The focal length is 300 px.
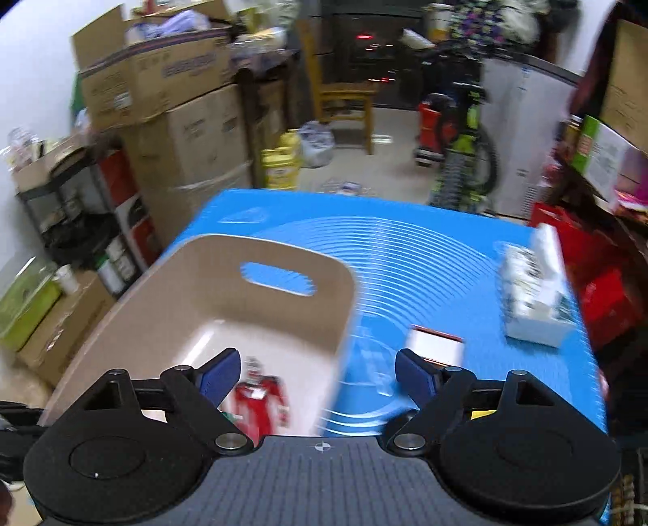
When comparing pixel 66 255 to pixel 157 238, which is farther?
pixel 157 238

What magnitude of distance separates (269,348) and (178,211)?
2.632 feet

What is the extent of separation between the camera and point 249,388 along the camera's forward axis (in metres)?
0.28

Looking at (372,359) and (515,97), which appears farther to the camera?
(515,97)

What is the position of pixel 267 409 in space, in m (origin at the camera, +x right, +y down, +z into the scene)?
(-0.054, 0.121, 0.274)

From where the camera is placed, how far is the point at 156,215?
97.6 centimetres

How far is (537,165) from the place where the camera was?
104.7 cm

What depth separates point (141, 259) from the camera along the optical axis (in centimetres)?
106.0

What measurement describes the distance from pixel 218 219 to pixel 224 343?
27.9 cm

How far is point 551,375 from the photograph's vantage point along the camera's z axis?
11.16 inches

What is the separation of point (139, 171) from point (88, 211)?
29.6 cm

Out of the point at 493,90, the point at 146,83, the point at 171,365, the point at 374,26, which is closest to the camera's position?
the point at 171,365

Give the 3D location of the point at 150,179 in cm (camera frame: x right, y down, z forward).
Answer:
(-58.1, -35.6, 85.5)

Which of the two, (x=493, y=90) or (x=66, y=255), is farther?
(x=493, y=90)

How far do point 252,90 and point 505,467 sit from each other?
4.371 ft

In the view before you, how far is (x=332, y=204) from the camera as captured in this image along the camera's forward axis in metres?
0.55

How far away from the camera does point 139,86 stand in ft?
1.77

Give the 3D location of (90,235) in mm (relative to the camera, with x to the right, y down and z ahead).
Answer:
(-806, -172, 812)

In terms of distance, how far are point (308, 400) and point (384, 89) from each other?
319.4 centimetres

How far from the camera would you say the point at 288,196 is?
578 mm

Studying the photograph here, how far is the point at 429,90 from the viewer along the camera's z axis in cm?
242.1

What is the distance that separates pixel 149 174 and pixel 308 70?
1.25 metres

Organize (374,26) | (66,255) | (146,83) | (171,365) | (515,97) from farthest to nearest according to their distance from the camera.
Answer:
(374,26) > (515,97) > (66,255) > (146,83) > (171,365)
